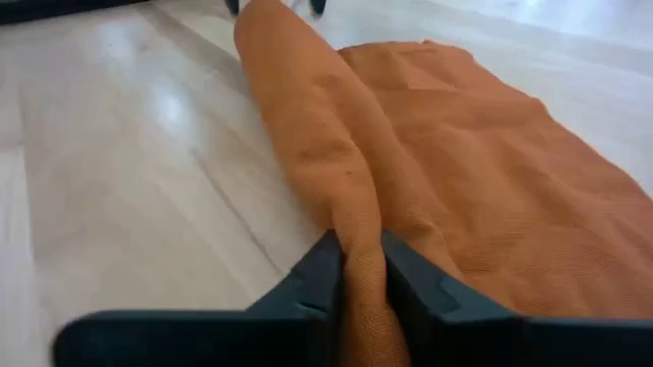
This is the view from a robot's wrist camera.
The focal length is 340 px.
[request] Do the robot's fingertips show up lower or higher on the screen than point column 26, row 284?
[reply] Higher
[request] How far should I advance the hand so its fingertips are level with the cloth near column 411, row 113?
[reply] 81 mm
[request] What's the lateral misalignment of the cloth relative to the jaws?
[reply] Right by 33 mm
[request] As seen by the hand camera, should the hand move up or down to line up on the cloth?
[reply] Up
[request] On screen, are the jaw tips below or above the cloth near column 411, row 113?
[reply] Below
